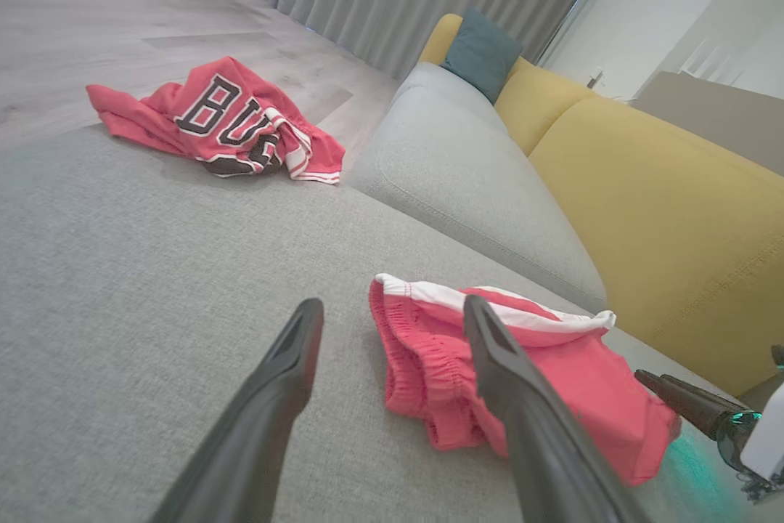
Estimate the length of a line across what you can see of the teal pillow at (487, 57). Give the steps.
Real span ≈ 43.0 cm
Endpoints: (454, 40), (510, 70)
Span in the image = √((510 − 454)² + (70 − 40)²) = 64 px
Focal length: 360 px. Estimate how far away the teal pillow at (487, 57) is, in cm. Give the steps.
Distance = focal length × real span ÷ span in the image = 360 × 43.0 ÷ 64 = 241.9 cm
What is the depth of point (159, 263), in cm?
21.3
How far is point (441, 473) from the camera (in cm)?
19.7
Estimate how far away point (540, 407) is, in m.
0.07
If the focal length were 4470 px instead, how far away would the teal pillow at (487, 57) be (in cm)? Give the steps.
Distance = focal length × real span ÷ span in the image = 4470 × 43.0 ÷ 64 = 3003.3 cm
